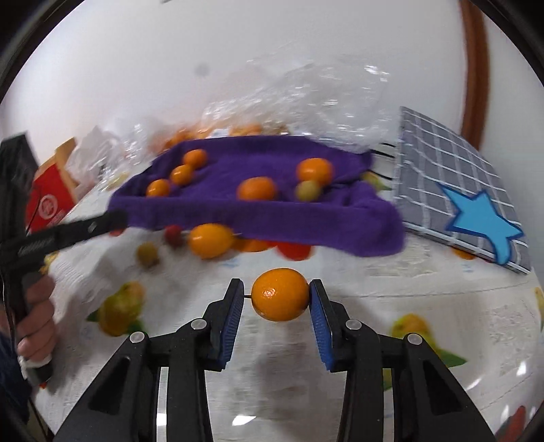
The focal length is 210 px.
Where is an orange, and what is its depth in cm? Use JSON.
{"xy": [280, 294], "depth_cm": 9.8}
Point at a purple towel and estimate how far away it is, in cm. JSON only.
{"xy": [258, 217], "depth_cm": 19.6}
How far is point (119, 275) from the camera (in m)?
0.177
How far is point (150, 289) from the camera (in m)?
0.167
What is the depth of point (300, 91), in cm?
35.5
